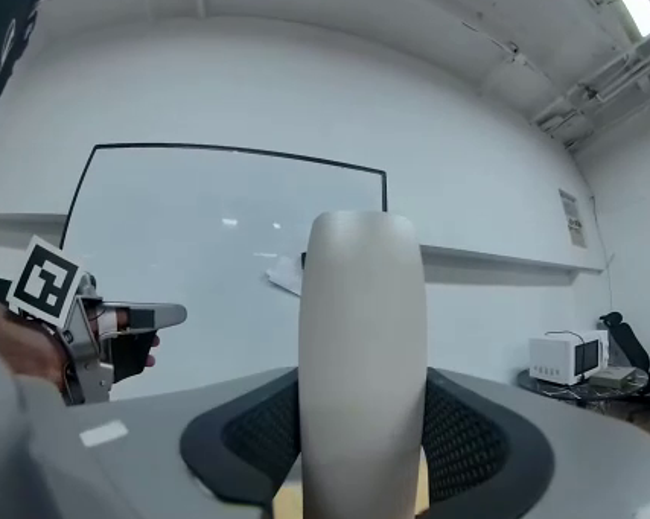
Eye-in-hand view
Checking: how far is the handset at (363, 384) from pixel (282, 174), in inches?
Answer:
32.3
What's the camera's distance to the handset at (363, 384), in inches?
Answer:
2.9
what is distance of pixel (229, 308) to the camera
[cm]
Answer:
67.1
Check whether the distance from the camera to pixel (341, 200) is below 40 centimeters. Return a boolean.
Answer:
False
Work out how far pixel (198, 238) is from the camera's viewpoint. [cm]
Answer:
70.3
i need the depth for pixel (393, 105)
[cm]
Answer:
122.1
